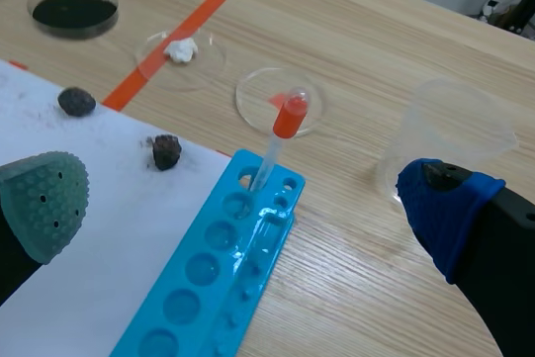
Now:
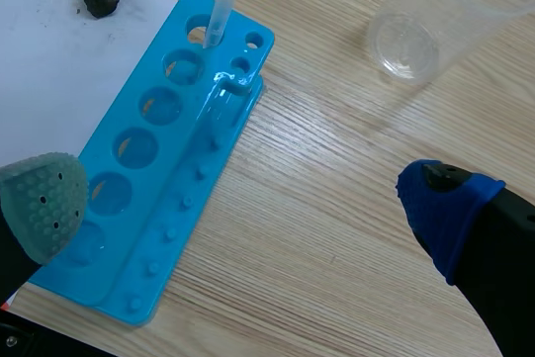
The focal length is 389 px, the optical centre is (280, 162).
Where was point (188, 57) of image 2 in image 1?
[239, 198]
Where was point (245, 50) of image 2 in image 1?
[283, 191]
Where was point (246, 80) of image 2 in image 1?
[285, 214]
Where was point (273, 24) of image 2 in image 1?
[299, 169]
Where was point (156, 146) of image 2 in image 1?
[218, 268]
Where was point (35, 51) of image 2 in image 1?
[113, 198]
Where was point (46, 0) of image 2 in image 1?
[125, 159]
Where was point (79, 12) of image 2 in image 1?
[148, 166]
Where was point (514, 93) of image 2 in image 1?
hidden
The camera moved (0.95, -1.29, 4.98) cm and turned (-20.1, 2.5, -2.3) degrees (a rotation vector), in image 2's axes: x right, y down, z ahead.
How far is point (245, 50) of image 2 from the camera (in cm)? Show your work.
Same point in image 1: (283, 191)
Lens distortion: small
Corrected for the turn = (283, 191) rotated by (20.1, -2.5, 2.3) degrees = (267, 51)
Disparity in x = 267 - 245 = 22 px
Pixels from centre = 267 - 280 = -13 px
Depth = (focal length × move right - pixels from centre × move ahead) / disparity = (389 × 0.95 - (-13) × 4.98) / 22 = (369.55 - (-64.74)) / 22 = 434.29 / 22 = 19.7 cm
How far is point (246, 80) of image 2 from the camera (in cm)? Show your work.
Same point in image 1: (285, 214)
Lens distortion: small
Corrected for the turn = (285, 214) rotated by (20.1, -2.5, 2.3) degrees = (268, 76)
Disparity in x = 268 - 246 = 22 px
Pixels from centre = 268 - 280 = -12 px
Depth = (focal length × move right - pixels from centre × move ahead) / disparity = (389 × 0.95 - (-12) × 4.98) / 22 = (369.55 - (-59.76)) / 22 = 429.31 / 22 = 19.5 cm
